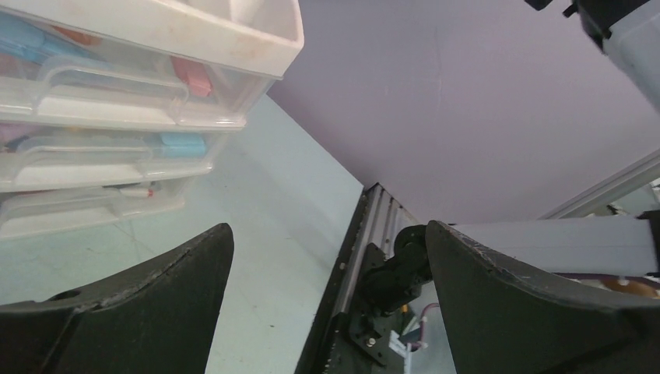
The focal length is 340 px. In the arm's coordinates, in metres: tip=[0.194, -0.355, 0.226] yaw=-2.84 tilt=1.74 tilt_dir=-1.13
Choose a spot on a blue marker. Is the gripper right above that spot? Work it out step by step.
Blue marker: pixel (28, 43)
Where the gripper would land: below the picture
Offset right in the picture ~ -0.153 m
Offset up in the picture ~ 0.065 m
Picture right, in the arm's axes = (cos(yaw), sin(yaw)) = (cos(-2.84), sin(-2.84)) = (-0.955, -0.297)
Picture up, in the arm's axes = (-sin(yaw), cos(yaw)) = (0.297, -0.955)
Move = offset right * picture right + offset up * picture up = -0.153 * (-0.955, -0.297) + 0.065 * (0.297, -0.955) = (0.165, -0.017) m
Goal = tip + move = (0.194, -0.355) + (0.165, -0.017) = (0.359, -0.372) m
Distance to move = sqrt(0.165**2 + (-0.017)**2) = 0.166 m
Lined up (within 0.02 m)? 0.166 >= 0.02, so no
